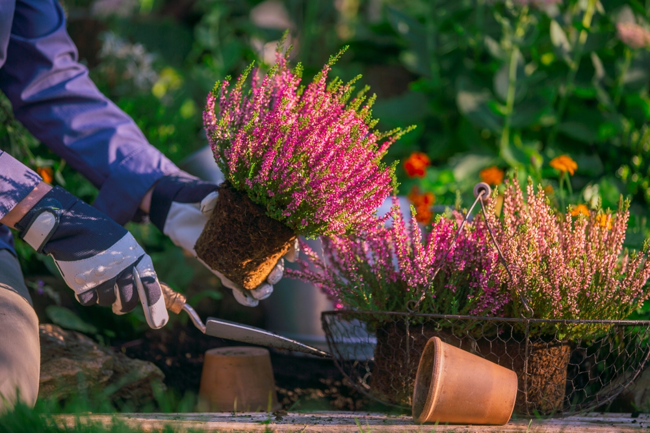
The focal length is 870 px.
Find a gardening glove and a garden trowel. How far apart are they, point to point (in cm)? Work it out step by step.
Gardening glove: at (95, 255), depth ≈ 99.7 cm
Garden trowel: at (233, 327), depth ≈ 103.2 cm
Difference in the image plane ≈ 17.8 cm
Depth difference = 103.2 − 99.7 = 3.5 cm
Total distance = √(difference in the image plane² + depth difference²) = √(17.8² + 3.5²) = 18.1 cm
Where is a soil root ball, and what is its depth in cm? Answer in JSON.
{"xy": [242, 239], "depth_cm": 102.2}
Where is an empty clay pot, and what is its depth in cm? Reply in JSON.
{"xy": [461, 387], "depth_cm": 94.1}
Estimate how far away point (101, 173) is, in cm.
117.5
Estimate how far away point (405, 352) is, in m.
1.018
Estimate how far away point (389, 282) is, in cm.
105.7
